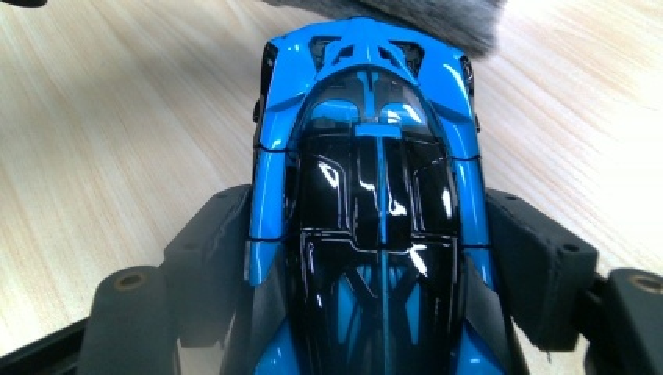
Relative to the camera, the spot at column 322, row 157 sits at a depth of 7.9 cm.
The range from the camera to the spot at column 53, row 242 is 15.2 cm.
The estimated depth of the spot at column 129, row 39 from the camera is 21.3 cm.
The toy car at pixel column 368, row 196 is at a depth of 7.6 cm.
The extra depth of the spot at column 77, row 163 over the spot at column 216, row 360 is 5.2 cm.
